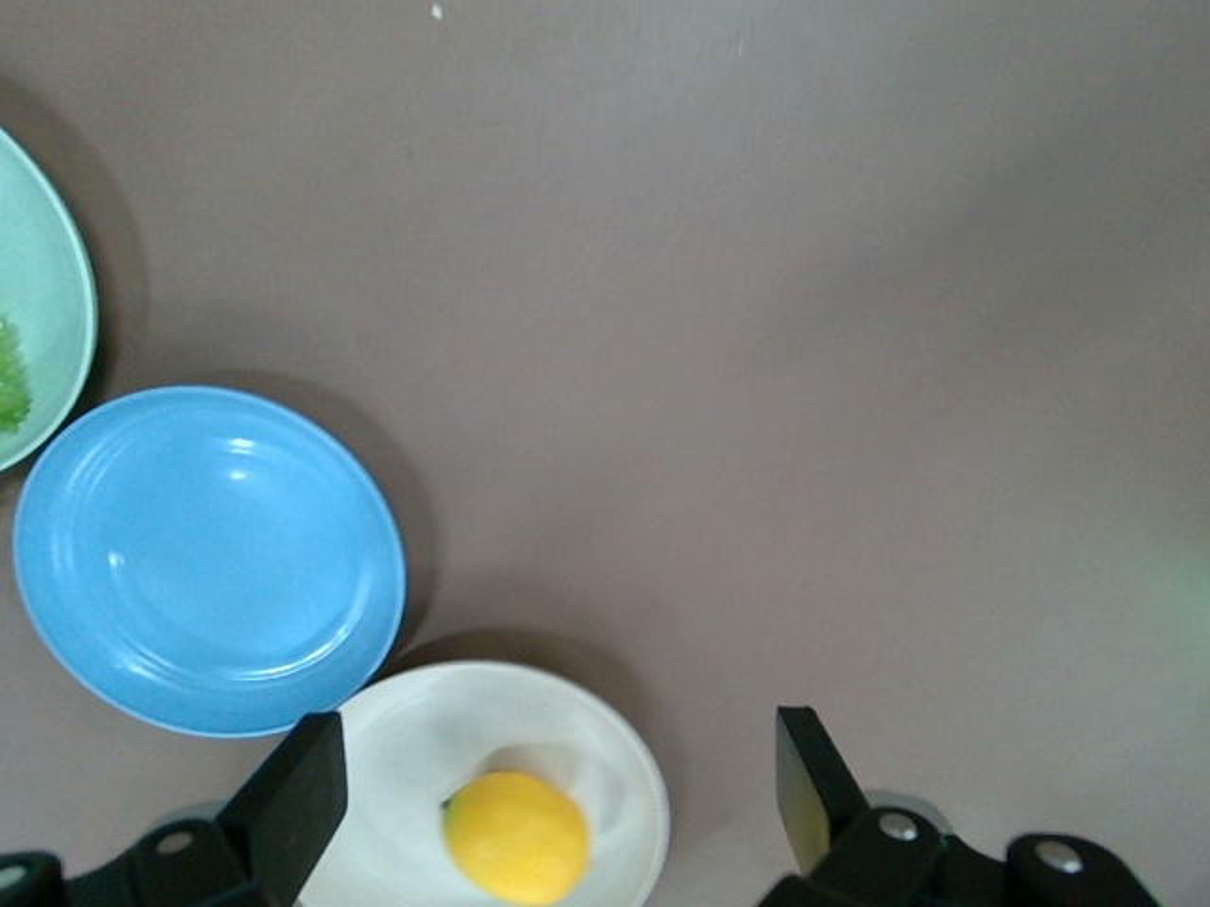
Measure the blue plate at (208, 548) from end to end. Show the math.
Physical size ~ 19.6 cm
Opposite edges: (16, 562), (403, 562)
Size in pixels = 403 - 16 = 387 px
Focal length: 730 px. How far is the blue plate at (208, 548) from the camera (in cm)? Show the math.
Distance from the camera = focal length * physical size / size in pixels = 730 * 19.6 / 387 = 37.0 cm
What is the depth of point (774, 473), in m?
0.407
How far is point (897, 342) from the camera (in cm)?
39.4
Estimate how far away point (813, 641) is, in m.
0.429
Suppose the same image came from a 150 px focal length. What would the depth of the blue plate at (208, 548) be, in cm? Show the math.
Distance from the camera = focal length * physical size / size in pixels = 150 * 19.6 / 387 = 7.6 cm
